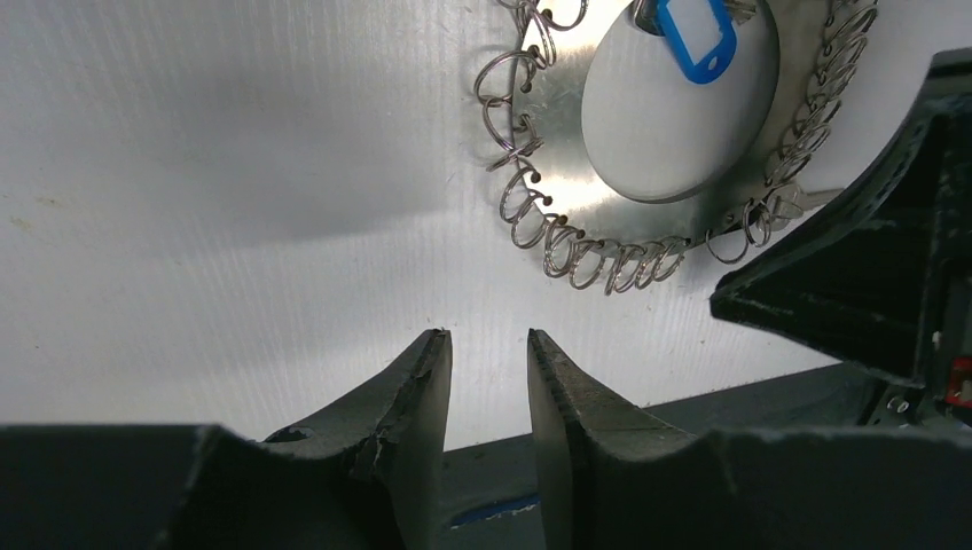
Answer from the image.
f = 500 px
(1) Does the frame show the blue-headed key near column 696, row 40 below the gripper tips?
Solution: no
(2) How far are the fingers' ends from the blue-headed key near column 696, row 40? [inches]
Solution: 5.4
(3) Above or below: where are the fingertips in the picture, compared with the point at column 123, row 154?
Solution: below
